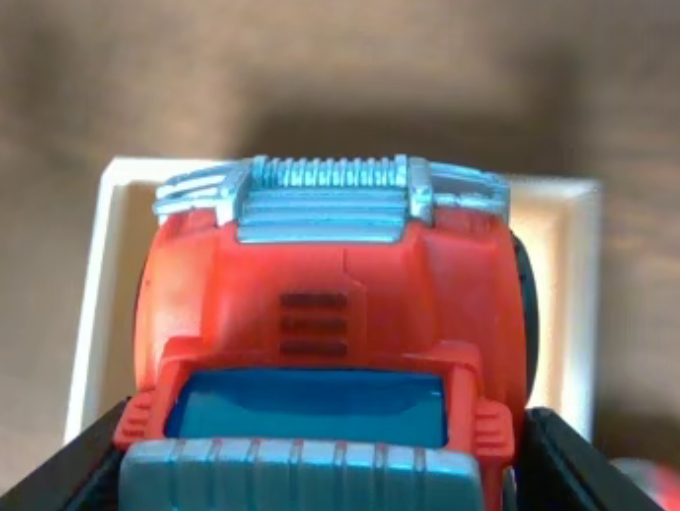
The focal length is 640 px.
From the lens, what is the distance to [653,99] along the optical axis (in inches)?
12.13

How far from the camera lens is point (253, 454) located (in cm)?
7.3

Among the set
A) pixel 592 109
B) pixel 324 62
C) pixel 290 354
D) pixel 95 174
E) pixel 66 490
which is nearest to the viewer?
pixel 66 490

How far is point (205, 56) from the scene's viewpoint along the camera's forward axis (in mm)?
363

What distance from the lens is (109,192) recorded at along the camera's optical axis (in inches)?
9.95

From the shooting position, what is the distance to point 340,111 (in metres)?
0.343

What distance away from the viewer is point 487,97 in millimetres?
326

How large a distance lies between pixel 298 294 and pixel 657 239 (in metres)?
0.267

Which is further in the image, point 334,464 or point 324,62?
point 324,62

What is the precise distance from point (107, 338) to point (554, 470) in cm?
21.5

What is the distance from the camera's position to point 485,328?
0.089 metres

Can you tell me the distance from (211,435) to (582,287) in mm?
262

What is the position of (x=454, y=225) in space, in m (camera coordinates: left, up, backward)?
(-0.017, 0.004, -0.094)

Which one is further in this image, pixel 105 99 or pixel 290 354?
pixel 105 99

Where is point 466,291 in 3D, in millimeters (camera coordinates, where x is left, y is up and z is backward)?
(-17, -5, -89)

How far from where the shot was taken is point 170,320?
91mm

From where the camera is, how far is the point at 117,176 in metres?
0.254

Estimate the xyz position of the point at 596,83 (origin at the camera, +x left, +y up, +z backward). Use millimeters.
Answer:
(-127, 85, -314)

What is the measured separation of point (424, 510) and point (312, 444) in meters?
0.014

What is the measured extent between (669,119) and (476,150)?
3.63 inches

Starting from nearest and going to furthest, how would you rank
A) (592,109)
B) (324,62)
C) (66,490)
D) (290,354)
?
(66,490), (290,354), (592,109), (324,62)

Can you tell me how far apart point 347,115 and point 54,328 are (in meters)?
0.209

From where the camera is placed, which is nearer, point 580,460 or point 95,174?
point 580,460
